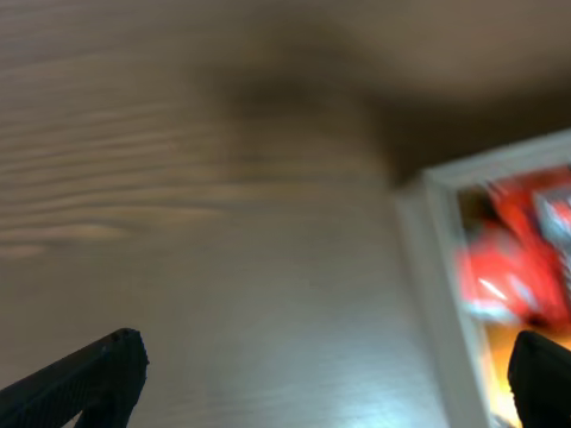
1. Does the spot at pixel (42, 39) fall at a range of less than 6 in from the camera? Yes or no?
no
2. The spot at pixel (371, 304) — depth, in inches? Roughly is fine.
About 11 in from the camera.
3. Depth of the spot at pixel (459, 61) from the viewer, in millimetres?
279 mm, roughly.
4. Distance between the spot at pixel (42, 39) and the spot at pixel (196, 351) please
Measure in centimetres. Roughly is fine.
About 26 cm.
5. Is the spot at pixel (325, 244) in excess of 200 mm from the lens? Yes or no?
yes
